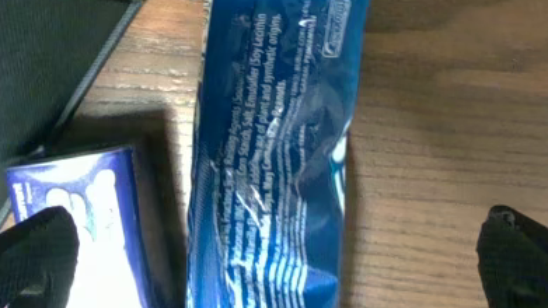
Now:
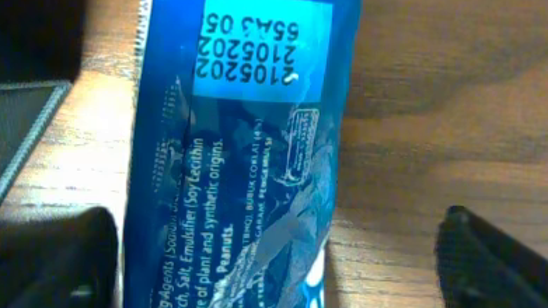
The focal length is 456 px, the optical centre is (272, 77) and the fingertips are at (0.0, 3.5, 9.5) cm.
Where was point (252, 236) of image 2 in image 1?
[298, 90]
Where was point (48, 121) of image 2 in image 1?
[122, 32]
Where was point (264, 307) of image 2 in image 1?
[303, 152]
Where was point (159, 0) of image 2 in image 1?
out of view
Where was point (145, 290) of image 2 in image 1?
[218, 128]
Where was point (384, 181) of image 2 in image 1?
[396, 84]
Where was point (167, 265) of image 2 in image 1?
[235, 109]
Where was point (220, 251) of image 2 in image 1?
[275, 99]
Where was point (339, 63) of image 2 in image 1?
out of view
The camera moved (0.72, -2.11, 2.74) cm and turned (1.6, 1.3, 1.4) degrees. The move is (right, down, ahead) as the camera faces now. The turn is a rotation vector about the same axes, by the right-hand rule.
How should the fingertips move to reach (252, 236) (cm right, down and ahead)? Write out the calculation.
Match in image 1: (298, 90)
Lens distortion: small
Without the rotation = (298, 90) rotated by (-1.6, -1.3, -1.4) degrees = (288, 102)
Parallax in y = 102 - 236 = -134 px
Pixels from centre = 102 - 77 = 25 px
Depth = (focal length * move down - pixels from centre * move ahead) / parallax = (456 * (-2.11) - 25 * 2.74) / (-134) = (-962.16 - 68.5) / (-134) = -1030.66 / (-134) = 7.7 cm
Right of the camera = (x - centre x) * depth / focal length = (252 - 272) * 7.7 / 456 = -0.3 cm
Down from the camera = (y - centre y) * depth / focal length = (236 - 77) * 7.7 / 456 = 2.7 cm
From the fingertips = (right, down, depth) - fingertips = (-0.3, 2.7, 7.7) - (0.0, 3.5, 9.5) = (-0.3, -0.8, -1.8) cm
Between the fingers? maybe
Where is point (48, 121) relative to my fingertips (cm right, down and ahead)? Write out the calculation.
Match in image 1: (122, 32)
Lens distortion: small
Without the rotation = (122, 32) rotated by (-1.6, -1.3, -1.4) degrees = (110, 48)
Parallax in y = 48 - 121 = -73 px
Pixels from centre = 48 - 77 = -29 px
Depth = (focal length * move down - pixels from centre * move ahead) / parallax = (456 * (-2.11) - (-29) * 2.74) / (-73) = (-962.16 - (-79.46)) / (-73) = -882.7 / (-73) = 12.1 cm
Right of the camera = (x - centre x) * depth / focal length = (48 - 272) * 12.1 / 456 = -5.9 cm
Down from the camera = (y - centre y) * depth / focal length = (121 - 77) * 12.1 / 456 = 1.2 cm
From the fingertips = (right, down, depth) - fingertips = (-5.9, 1.2, 12.1) - (0.0, 3.5, 9.5) = (-5.9, -2.3, 2.6) cm
Between the fingers? no
